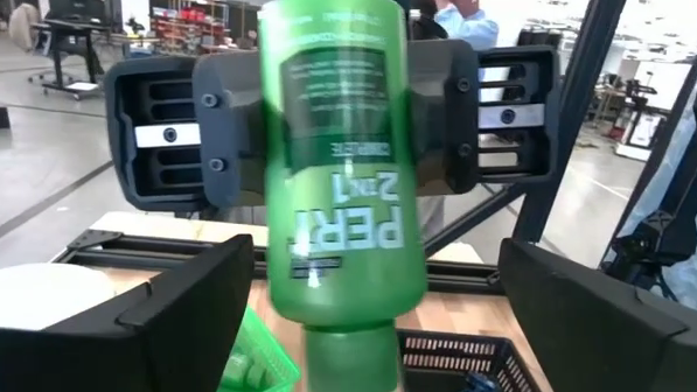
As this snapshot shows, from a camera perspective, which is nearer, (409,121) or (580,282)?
(580,282)

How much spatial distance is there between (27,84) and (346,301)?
265.01 inches

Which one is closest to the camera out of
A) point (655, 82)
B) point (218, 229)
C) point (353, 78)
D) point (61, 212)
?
point (353, 78)

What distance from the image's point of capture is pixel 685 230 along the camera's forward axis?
2.183 feet

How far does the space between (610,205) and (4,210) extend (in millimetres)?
5153

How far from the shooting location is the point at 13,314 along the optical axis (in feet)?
0.696

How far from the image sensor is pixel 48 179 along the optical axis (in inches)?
117.63

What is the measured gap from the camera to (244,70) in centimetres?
14.0

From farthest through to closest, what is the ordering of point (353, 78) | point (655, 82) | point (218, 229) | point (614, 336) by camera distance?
point (655, 82)
point (218, 229)
point (353, 78)
point (614, 336)

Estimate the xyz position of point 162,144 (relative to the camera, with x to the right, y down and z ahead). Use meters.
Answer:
(-0.078, -0.022, 0.157)

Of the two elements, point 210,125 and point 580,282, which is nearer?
point 580,282

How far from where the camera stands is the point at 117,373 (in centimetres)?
5.2

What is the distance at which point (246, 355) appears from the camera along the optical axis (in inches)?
17.90

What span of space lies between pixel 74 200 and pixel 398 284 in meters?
3.340

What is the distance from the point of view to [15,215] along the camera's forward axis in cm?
243.4

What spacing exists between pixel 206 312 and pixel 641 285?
2.863 ft

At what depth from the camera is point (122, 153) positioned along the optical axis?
0.506 feet

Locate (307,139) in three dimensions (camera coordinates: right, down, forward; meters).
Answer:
(-0.010, -0.014, 0.092)

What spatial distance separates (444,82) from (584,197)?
4602mm

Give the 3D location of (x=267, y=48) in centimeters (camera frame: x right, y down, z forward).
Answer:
(-2.1, -3.9, 9.9)

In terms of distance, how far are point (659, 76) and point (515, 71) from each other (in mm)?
5420

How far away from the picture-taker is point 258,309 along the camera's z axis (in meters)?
0.567
